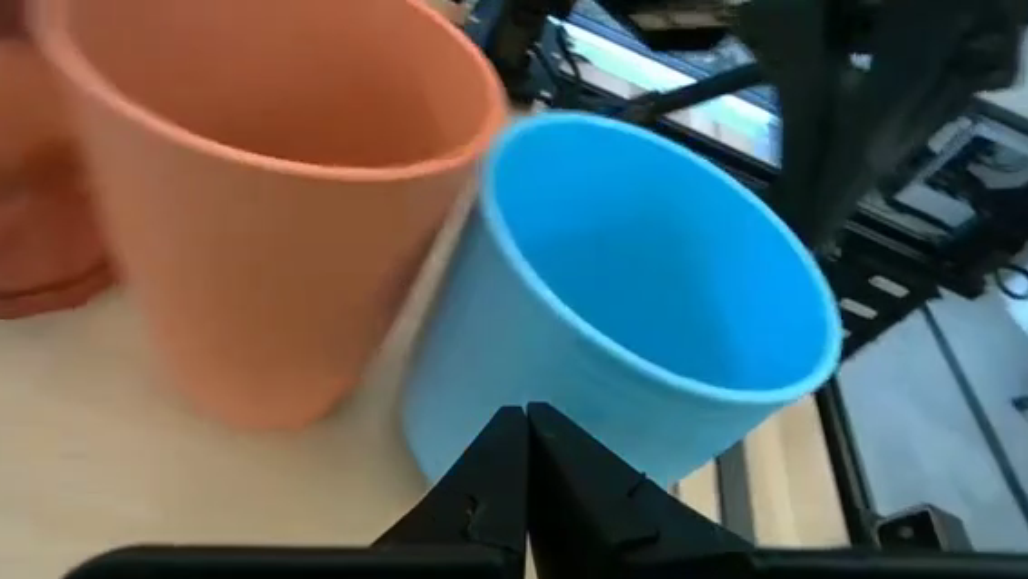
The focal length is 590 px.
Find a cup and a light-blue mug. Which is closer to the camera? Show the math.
Cup: at (292, 118), depth ~ 15.2 cm
Light-blue mug: at (635, 309), depth ~ 18.5 cm
Comparison: 15.2 < 18.5
Closer to the camera: cup
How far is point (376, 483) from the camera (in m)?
0.171
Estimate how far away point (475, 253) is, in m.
0.123
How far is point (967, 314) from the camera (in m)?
2.751
